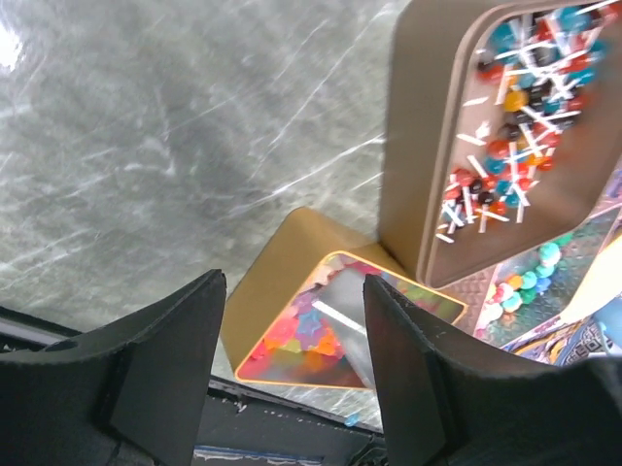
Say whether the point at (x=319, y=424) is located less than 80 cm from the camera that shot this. yes
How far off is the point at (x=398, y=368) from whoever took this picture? 9.3 cm
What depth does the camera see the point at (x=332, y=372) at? 32.3 cm
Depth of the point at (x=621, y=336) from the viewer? 67.5 cm
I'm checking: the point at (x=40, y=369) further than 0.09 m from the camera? no
